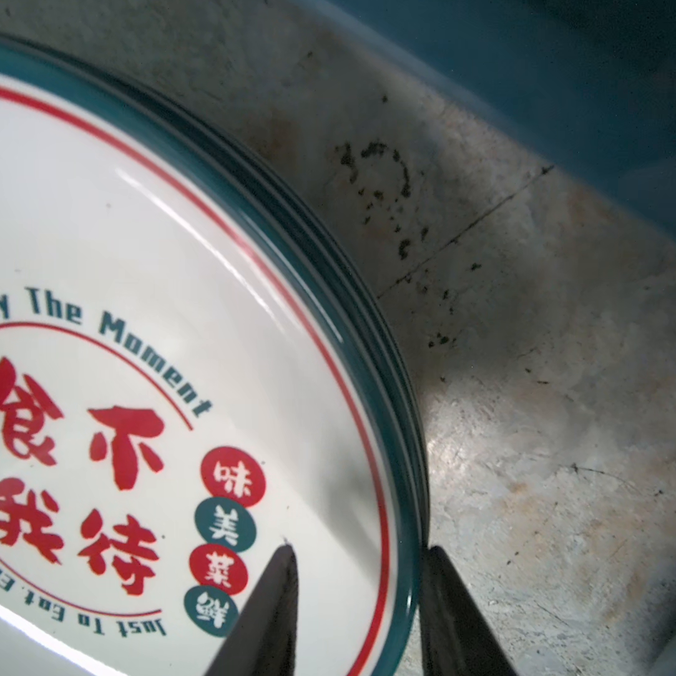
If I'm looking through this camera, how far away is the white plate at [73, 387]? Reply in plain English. That's 11.2 cm.
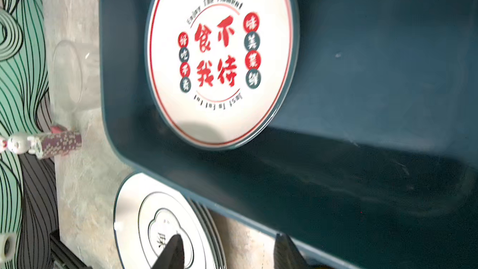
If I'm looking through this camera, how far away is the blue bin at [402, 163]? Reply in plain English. That's 17.8 cm.
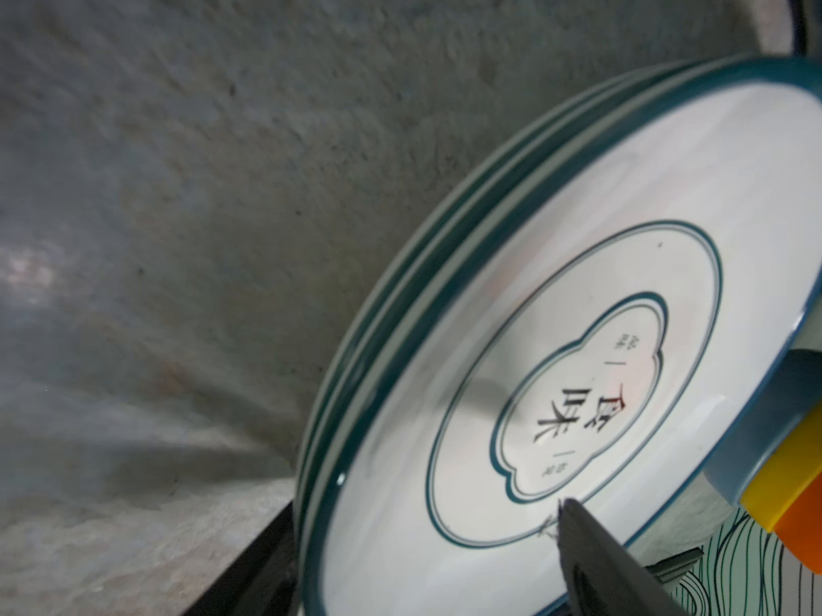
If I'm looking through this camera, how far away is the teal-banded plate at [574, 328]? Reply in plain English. That's 9.9 cm.
